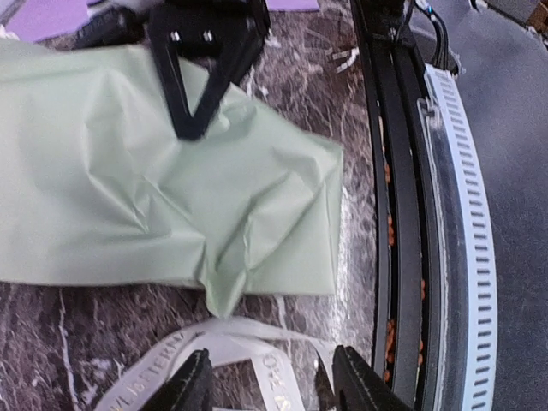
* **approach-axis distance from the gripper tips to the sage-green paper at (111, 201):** 73 millimetres
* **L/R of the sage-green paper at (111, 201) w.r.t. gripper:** Left
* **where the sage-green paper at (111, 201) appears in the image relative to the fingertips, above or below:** Above
